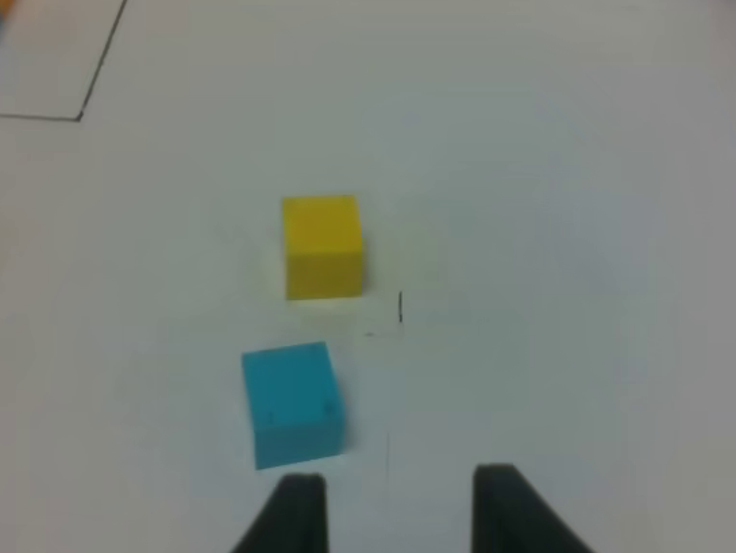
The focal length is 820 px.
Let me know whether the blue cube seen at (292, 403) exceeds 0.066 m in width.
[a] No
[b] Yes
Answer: [a] No
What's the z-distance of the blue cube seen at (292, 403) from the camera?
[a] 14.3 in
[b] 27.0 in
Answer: [a] 14.3 in
